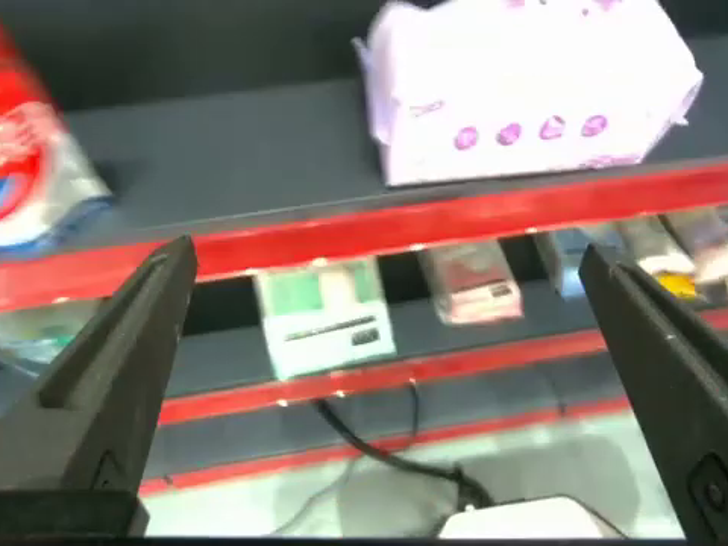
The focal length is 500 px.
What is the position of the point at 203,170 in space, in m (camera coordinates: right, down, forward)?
(-0.129, -0.082, 0.399)

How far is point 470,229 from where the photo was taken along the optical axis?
0.403 m

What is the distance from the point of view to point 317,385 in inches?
29.59

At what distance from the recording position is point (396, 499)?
3.647 ft

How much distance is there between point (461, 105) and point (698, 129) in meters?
0.224

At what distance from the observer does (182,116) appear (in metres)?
0.430

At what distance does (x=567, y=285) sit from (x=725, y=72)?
0.398 meters

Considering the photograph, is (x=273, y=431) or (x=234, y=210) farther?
(x=273, y=431)

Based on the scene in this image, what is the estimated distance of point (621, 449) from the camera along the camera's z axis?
116.8 cm

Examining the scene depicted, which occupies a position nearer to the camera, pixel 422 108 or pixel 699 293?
pixel 422 108

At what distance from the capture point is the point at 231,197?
0.383 m

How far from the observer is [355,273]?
741mm

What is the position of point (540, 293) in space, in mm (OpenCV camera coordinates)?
(285, 34, 812)

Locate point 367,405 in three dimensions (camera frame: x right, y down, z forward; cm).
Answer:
(0.8, 29.7, 110.7)

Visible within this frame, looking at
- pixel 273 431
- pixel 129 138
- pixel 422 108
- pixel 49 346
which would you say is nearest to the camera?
pixel 422 108

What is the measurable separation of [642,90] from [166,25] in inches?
16.91

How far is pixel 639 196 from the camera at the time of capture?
40.6cm

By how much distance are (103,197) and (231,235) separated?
9.7 centimetres

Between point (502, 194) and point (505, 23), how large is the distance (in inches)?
4.73

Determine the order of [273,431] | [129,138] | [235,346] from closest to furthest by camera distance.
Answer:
[129,138]
[235,346]
[273,431]

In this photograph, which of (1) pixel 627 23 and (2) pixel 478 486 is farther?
(2) pixel 478 486

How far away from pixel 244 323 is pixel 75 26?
0.465 meters

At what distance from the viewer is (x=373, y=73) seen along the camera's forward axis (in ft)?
1.212
